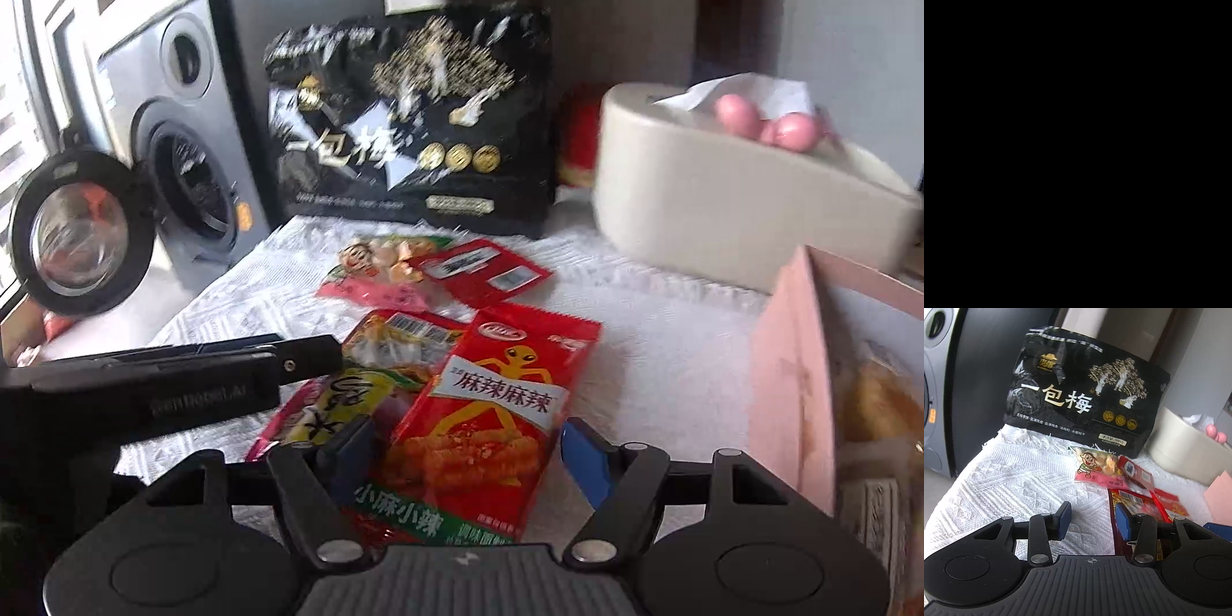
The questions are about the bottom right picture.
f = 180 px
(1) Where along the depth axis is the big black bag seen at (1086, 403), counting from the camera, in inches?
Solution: I'd estimate 10.0 in.
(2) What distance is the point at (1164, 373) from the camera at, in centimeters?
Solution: Somewhere near 23.4 cm.
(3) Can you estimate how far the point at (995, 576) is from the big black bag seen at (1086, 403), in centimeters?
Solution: Close to 24.5 cm.
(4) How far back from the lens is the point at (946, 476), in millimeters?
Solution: I'd estimate 700 mm.
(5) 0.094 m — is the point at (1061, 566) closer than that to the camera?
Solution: yes
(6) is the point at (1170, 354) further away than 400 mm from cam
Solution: yes
